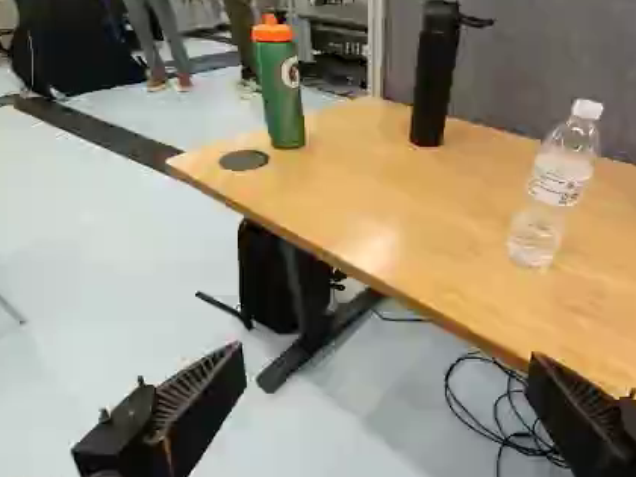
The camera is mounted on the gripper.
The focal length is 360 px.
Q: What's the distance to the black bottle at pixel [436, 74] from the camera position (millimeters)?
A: 664 millimeters
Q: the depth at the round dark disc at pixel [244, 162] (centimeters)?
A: 71.4 centimeters
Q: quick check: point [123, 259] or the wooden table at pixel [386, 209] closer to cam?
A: the wooden table at pixel [386, 209]
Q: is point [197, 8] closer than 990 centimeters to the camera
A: yes
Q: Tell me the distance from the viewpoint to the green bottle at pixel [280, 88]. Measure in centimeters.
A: 69.4 centimeters
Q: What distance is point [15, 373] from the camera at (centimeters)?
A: 123.4 centimeters
